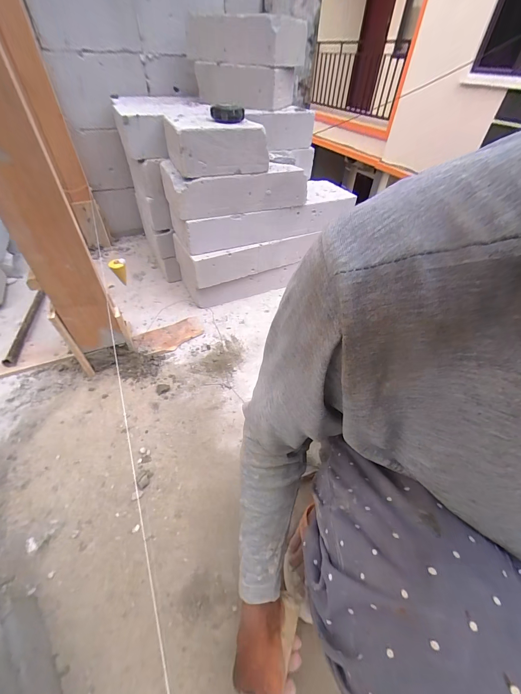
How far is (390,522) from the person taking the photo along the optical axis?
18.7 centimetres

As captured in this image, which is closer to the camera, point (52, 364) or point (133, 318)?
point (52, 364)

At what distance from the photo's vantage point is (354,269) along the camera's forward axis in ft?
0.404

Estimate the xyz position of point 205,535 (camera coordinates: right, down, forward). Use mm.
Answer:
(-103, 353, 530)

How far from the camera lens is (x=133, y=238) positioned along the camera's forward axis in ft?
4.484

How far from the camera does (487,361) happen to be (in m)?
0.132

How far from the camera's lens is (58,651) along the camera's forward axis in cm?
41.9

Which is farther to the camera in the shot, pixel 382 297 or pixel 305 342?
pixel 305 342

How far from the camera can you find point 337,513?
0.228 m

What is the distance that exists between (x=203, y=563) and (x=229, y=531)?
6.5 cm

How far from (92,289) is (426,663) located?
738mm

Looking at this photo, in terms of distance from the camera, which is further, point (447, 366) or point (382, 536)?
point (382, 536)

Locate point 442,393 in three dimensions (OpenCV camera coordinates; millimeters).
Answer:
(96, 24, 150)

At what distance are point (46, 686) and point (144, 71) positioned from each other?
160.8 centimetres

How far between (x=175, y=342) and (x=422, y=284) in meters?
0.824

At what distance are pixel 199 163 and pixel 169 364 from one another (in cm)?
53.2

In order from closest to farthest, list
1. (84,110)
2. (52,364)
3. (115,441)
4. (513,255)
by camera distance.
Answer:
1. (513,255)
2. (115,441)
3. (52,364)
4. (84,110)

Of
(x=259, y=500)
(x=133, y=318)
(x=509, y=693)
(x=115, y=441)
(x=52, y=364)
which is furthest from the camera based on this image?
(x=133, y=318)

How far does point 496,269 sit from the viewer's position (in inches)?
4.18

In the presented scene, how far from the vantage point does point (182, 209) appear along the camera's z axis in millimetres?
756

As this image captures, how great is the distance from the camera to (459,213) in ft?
0.361

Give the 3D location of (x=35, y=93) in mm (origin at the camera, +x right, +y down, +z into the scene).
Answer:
(-735, -829, 924)

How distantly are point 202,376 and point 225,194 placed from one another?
0.508 meters
